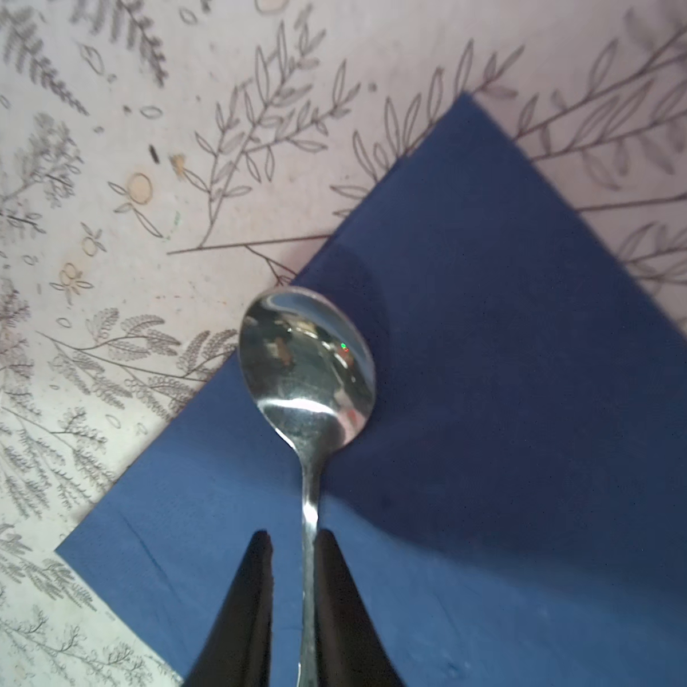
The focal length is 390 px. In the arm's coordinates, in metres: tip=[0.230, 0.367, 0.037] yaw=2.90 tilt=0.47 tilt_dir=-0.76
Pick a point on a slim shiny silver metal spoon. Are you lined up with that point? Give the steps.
Slim shiny silver metal spoon: pixel (304, 356)
Spot straight below the gripper: (312, 513)
Offset right in the picture ≈ 0.002 m
Offset up in the picture ≈ 0.046 m
Picture right, in the arm's axes = (cos(yaw), sin(yaw)) = (cos(2.90), sin(2.90)) = (-0.971, 0.239)
Picture up, in the arm's axes = (-sin(yaw), cos(yaw)) = (-0.239, -0.971)
Move = offset right * picture right + offset up * picture up = 0.002 * (-0.971, 0.239) + 0.046 * (-0.239, -0.971) = (-0.013, -0.044) m
Goal = tip + move = (0.230, 0.367) + (-0.013, -0.044) = (0.217, 0.323) m
Length of the move = sqrt((-0.013)^2 + (-0.044)^2) = 0.046 m
Lined up (within 0.02 m)? 0.046 >= 0.02, so no
